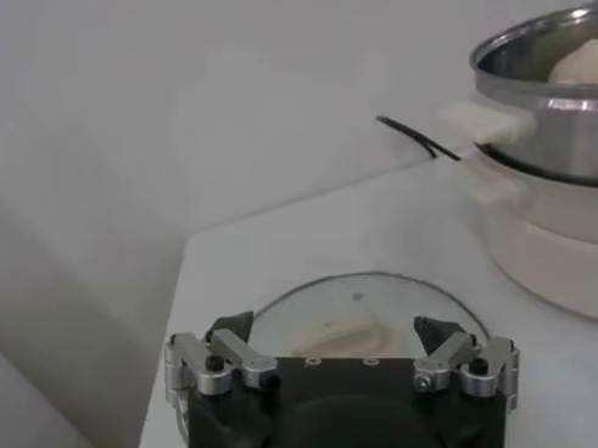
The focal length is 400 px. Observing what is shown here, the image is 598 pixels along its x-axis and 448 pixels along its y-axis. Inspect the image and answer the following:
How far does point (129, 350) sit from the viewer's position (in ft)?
2.460

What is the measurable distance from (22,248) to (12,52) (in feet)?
0.942

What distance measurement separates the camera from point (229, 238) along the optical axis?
2.055ft

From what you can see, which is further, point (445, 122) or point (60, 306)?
point (60, 306)

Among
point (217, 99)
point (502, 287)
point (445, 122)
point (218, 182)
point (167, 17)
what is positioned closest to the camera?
point (445, 122)

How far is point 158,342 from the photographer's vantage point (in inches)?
29.58

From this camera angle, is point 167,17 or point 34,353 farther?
point 34,353

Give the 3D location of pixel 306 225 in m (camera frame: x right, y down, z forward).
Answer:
(0.012, 0.003, 0.599)

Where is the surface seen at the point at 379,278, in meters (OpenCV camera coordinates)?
(0.093, 0.062, 0.460)

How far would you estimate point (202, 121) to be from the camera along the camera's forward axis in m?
0.589

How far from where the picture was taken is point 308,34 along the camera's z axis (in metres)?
0.560

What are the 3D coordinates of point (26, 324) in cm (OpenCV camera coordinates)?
(-46.5, 17.1, 69.3)

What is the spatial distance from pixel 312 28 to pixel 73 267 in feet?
1.717

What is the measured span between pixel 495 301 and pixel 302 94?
384 mm

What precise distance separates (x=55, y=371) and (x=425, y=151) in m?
0.772

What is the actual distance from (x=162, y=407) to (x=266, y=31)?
0.477 meters

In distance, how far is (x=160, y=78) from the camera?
21.90 inches

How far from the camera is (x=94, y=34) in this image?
0.522 metres

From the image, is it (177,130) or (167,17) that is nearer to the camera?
(167,17)

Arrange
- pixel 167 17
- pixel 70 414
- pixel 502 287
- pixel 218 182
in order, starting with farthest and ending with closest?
pixel 70 414, pixel 218 182, pixel 167 17, pixel 502 287

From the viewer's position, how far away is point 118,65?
1.776 ft

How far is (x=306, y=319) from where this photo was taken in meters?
0.430

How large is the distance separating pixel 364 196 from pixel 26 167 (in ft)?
1.619
